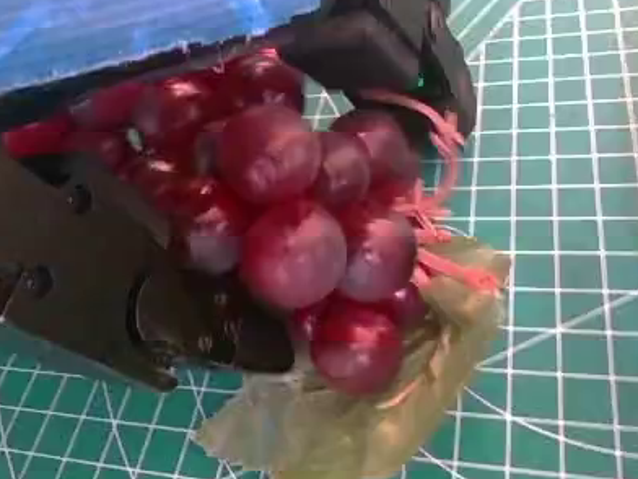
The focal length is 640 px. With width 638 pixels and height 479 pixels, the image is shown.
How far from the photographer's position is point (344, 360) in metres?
0.107

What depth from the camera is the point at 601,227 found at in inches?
5.61

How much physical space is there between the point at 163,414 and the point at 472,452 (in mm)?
66

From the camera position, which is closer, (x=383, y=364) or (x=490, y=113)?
(x=383, y=364)

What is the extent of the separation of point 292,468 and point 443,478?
28mm

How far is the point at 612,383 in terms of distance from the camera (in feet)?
0.400

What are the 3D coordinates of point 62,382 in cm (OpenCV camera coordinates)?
(-6.1, 3.4, 15.4)

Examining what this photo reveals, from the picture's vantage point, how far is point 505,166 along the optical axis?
6.28 inches

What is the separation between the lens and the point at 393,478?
0.122 m

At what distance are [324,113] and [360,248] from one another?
9.0 cm

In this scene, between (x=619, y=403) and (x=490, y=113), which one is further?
(x=490, y=113)

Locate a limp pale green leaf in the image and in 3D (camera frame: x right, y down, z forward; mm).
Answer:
[345,421], at (5, 32, 117)

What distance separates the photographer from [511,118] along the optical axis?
169 mm

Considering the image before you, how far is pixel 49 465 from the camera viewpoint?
0.465 feet

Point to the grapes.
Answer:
(297,233)

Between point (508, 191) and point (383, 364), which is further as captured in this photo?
point (508, 191)

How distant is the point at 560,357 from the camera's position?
0.127 meters

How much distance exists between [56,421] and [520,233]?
114 millimetres

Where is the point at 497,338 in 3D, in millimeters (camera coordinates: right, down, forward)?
(37, 20, 133)
